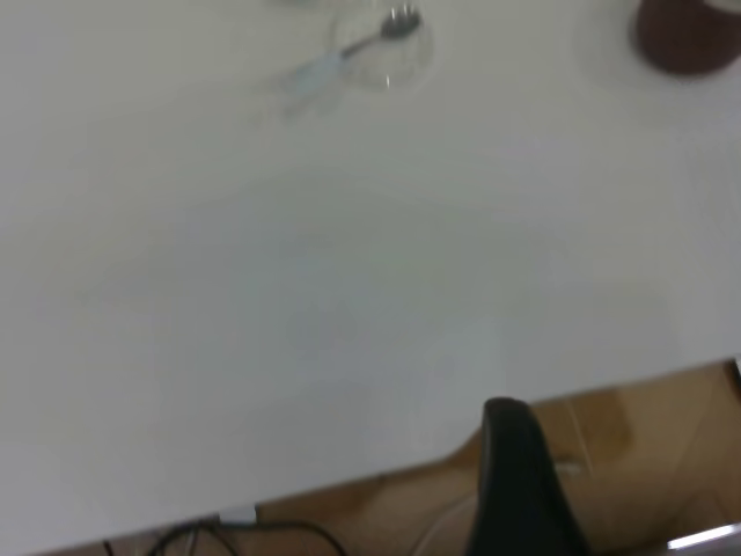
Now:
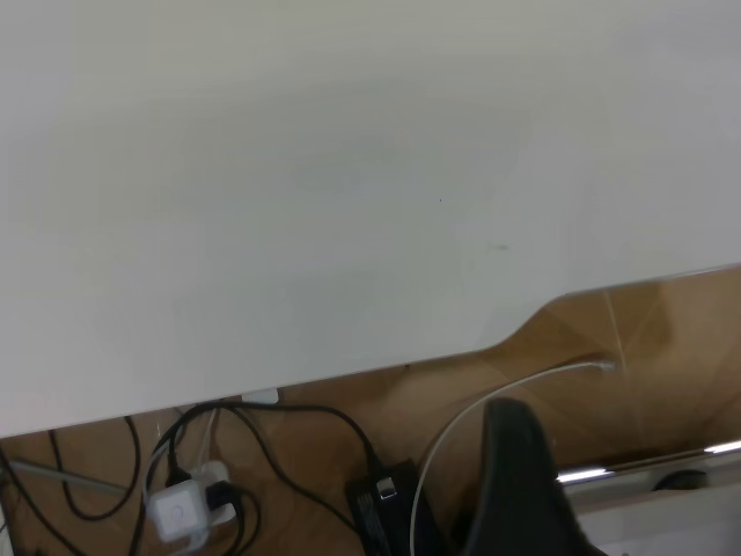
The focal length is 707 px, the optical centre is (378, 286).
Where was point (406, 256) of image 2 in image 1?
[366, 381]
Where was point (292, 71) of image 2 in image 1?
[265, 229]
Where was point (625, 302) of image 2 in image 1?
[586, 406]
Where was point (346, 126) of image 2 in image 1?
[311, 273]
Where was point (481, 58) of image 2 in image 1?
[421, 213]
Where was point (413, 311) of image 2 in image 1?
[374, 428]
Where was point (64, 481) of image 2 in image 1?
out of view
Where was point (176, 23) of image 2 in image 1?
[167, 194]
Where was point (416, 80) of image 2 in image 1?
[368, 233]
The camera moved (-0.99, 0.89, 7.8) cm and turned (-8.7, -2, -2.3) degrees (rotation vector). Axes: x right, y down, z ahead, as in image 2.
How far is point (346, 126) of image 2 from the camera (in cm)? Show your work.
Same point in image 1: (311, 273)
Lens distortion: small
Corrected for the turn = (311, 273) rotated by (8.7, 2, 2.3) degrees = (338, 162)
Parallax in y = 162 - 126 = 36 px
Pixels from centre = 162 - 286 = -124 px
Depth = (focal length × move down - pixels from centre × move ahead) / parallax = (707 × 0.89 - (-124) × 7.8) / 36 = (629.23 - (-967.2)) / 36 = 1596.43 / 36 = 44.3 cm
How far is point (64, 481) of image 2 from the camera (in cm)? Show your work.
Same point in image 1: out of view, so can't triangulate
Estimated depth ≈ 126.8 cm
